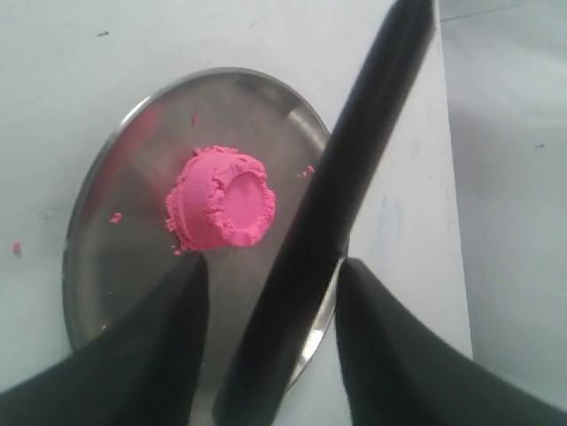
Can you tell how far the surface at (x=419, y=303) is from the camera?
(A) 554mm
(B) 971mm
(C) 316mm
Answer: (A)
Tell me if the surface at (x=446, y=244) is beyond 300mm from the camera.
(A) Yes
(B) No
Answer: (A)
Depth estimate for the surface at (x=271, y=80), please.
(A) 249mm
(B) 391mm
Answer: (B)
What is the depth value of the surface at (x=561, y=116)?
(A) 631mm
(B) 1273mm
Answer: (A)
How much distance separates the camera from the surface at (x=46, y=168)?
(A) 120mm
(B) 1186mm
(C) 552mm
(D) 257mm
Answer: (D)
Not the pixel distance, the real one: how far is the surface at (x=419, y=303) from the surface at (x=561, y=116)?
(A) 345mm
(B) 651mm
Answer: (A)
